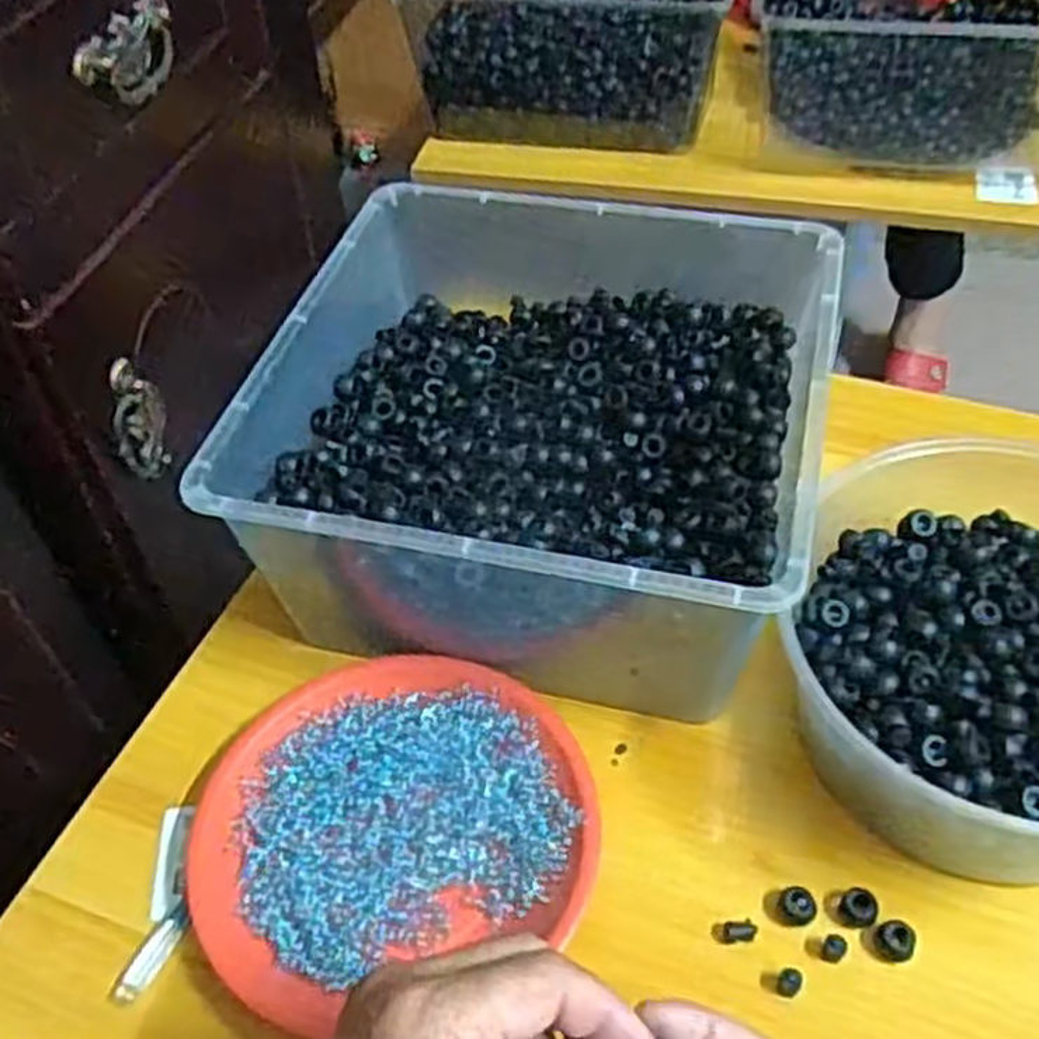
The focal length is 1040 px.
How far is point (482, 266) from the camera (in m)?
0.547
